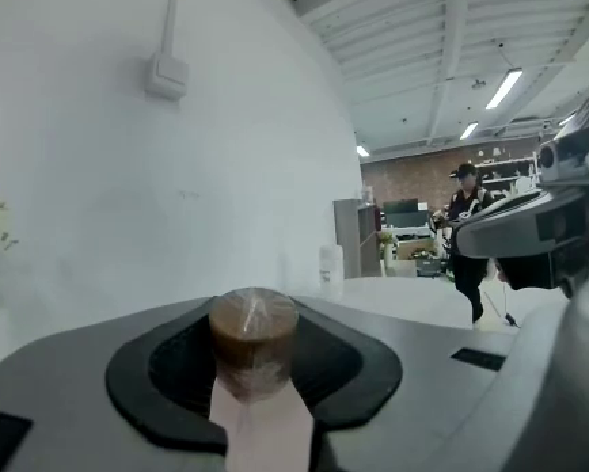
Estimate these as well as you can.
Operator: In this picture, how far from the camera is the surface at <356, 219>? Answer in a sentence.
Robot: It's about 121.8 cm away.
Operator: Give me the range from the camera to the surface at <364, 22>. Tell me briefly.
Robot: Roughly 128.5 cm.
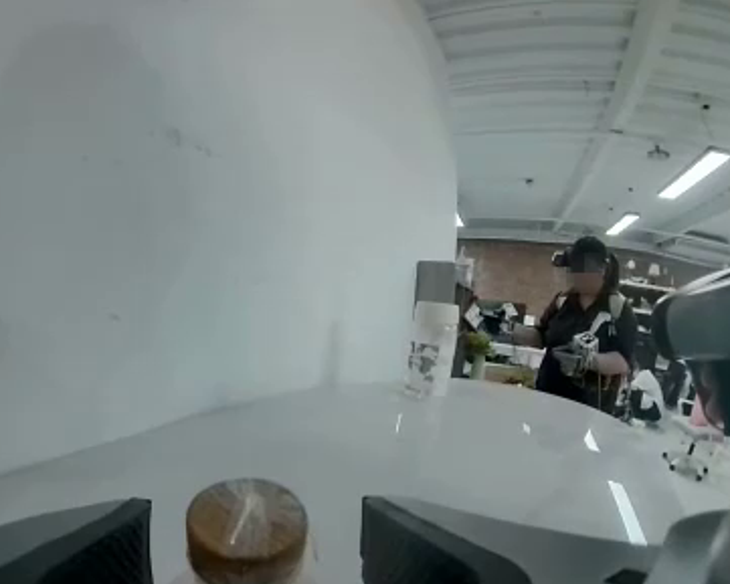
Operator: In this picture, how far from the camera is the surface at <172, 285>? Answer in a sentence.
Robot: It's about 27.5 cm away.
Operator: Give me the range from the camera to the surface at <162, 182>. Tell me briefly.
Robot: Roughly 26.2 cm.
